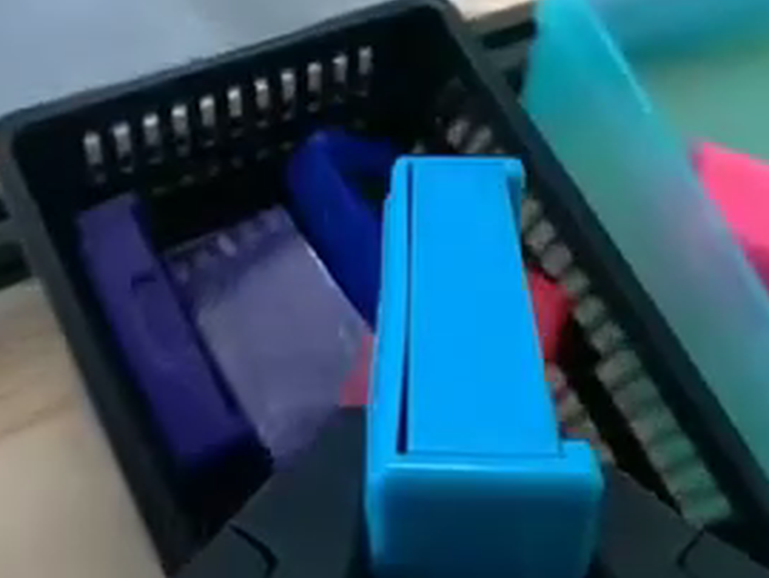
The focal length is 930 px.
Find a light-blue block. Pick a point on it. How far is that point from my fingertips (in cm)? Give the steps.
Where the fingertips would meet: at (430, 469), depth ≈ 11.0 cm
Light-blue block: at (482, 488), depth ≈ 6.8 cm
Forward = object depth - fingertip depth = 6.8 - 11.0 = -4.2 cm
Right of the fingertips ≈ 0.0 cm
Down from the fingertips ≈ -0.6 cm
Distance = √(forward² + right² + down²) = √((-4.2)² + 0.0² + (-0.6)²) = 4.2 cm
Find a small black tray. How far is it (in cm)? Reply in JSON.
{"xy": [183, 135], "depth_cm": 21.6}
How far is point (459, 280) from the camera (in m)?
0.09
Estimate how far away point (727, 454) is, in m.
0.19
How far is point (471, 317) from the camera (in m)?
0.09
